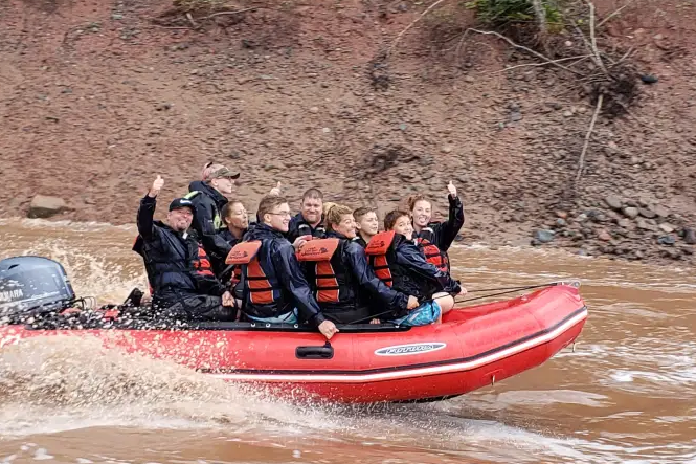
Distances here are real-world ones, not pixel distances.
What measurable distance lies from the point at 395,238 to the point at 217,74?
33.2ft

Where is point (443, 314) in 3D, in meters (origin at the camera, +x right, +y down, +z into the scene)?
(0.67, 0.58, 6.72)

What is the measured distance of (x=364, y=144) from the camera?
567 inches

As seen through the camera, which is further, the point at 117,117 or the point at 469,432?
the point at 117,117

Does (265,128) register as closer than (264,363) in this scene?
No

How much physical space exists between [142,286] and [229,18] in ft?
27.2

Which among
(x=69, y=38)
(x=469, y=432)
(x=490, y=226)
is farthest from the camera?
(x=69, y=38)

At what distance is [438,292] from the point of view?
21.8 ft

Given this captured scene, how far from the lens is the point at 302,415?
5898mm

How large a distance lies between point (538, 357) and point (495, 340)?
38cm

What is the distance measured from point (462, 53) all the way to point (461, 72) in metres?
0.39

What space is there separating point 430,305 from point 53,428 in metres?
2.47

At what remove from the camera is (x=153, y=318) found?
630cm

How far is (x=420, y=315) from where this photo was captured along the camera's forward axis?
246 inches

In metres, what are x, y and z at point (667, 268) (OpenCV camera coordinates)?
(3.86, 0.44, 11.42)

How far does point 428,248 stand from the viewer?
699 centimetres

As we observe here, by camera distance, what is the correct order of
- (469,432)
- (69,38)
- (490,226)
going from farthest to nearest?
1. (69,38)
2. (490,226)
3. (469,432)

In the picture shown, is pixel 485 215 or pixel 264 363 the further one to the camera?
pixel 485 215

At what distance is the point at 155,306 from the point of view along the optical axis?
255 inches

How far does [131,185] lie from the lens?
1419 cm

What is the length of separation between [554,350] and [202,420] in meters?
2.33

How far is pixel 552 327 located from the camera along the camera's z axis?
6.22 m

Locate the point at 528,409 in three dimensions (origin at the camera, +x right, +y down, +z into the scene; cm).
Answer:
(120, 118, 634)
